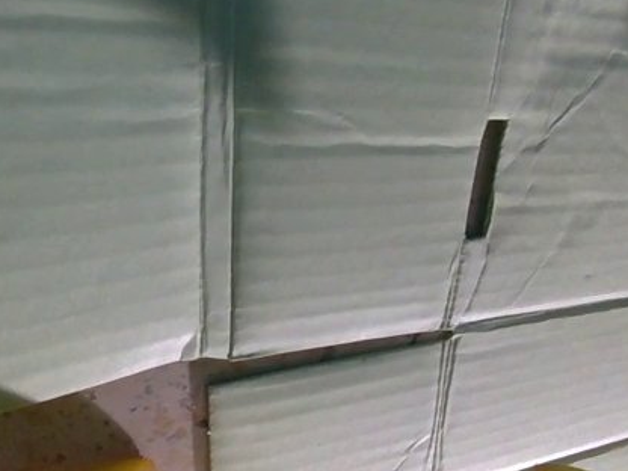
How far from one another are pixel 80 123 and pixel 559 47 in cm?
7.6

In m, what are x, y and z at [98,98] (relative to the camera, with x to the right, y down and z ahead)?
(-0.026, -0.017, 0.074)

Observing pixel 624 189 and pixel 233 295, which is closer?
pixel 233 295

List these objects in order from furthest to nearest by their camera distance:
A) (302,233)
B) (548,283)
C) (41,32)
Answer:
(548,283) → (302,233) → (41,32)

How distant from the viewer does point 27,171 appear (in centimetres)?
7.3

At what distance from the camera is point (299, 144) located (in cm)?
8.6

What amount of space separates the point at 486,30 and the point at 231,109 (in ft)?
0.139

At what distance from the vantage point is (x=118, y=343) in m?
0.084

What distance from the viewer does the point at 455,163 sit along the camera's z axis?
3.84 inches

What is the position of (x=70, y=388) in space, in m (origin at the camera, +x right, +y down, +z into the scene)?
(-0.035, 0.022, 0.083)

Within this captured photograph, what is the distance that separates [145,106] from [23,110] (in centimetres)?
1.4

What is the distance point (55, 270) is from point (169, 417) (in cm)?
2.9

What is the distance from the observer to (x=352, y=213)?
9.3 cm

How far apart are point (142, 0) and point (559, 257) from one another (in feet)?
0.281

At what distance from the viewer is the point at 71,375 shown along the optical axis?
3.24 inches

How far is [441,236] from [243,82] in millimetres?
42

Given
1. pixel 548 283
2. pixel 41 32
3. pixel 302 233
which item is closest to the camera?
pixel 41 32

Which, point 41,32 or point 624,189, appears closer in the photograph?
point 41,32

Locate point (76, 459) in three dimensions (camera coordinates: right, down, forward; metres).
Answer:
(-0.035, 0.033, 0.086)

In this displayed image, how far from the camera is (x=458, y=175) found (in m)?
0.098

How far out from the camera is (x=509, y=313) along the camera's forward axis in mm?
112

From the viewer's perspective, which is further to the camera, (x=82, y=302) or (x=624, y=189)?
(x=624, y=189)

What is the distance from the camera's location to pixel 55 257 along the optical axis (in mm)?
77
